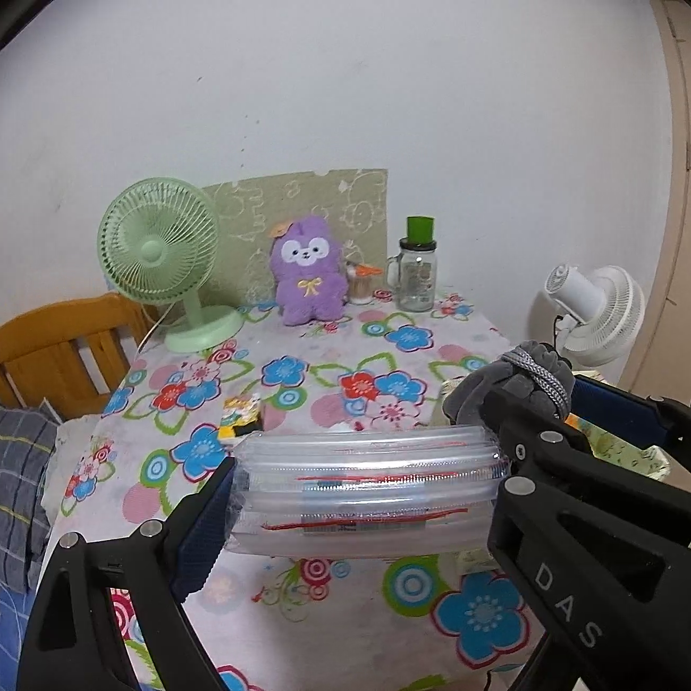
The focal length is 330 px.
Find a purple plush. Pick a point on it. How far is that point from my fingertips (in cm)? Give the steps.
Where the fingertips would meet: pixel (367, 456), depth ≈ 13.1 cm
Purple plush: pixel (306, 255), depth ≈ 58.2 cm
Ahead = object depth - fingertip depth = 58.2 - 13.1 = 45.1 cm
Right of the fingertips ≈ -11.5 cm
Down from the fingertips ≈ -25.4 cm
Distance = sqrt(ahead^2 + right^2 + down^2) = sqrt(45.1^2 + (-11.5)^2 + (-25.4)^2) = 53.0 cm
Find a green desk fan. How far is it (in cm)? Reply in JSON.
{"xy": [159, 231], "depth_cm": 37.7}
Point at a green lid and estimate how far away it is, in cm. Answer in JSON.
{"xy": [419, 226], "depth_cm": 55.5}
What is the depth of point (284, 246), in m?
0.587
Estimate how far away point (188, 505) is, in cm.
7.7
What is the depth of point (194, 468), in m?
0.331
